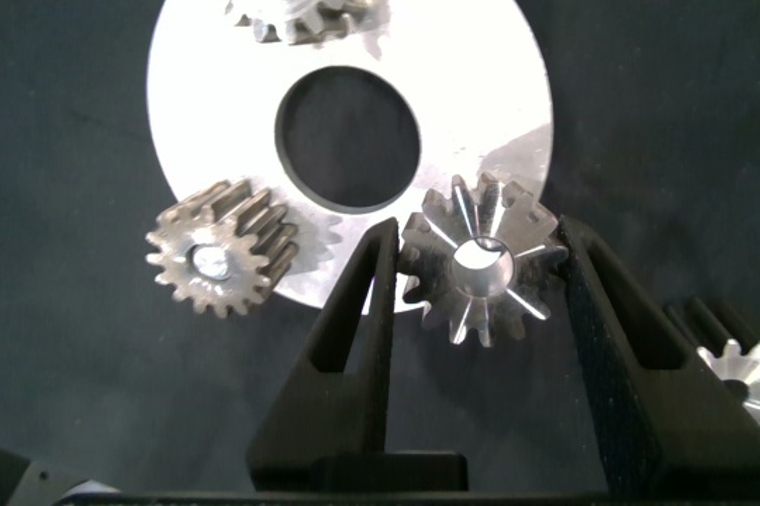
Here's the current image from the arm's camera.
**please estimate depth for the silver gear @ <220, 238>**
About 0.14 m.

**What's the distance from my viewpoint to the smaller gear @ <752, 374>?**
Roughly 0.16 m.

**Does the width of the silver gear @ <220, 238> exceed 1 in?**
Yes

